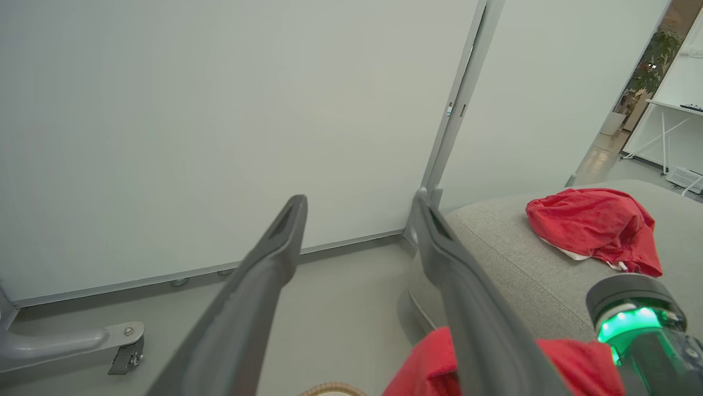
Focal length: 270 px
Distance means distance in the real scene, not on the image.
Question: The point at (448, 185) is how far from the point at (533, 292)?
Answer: 20.1 inches

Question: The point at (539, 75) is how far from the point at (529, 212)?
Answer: 21.7 inches

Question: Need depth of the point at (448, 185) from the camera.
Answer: 34.5 inches

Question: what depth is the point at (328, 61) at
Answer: 20.0 inches

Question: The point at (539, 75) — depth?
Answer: 31.3 inches

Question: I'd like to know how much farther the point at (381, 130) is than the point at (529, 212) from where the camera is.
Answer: 6.5 inches

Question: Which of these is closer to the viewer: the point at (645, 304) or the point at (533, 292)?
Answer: the point at (645, 304)

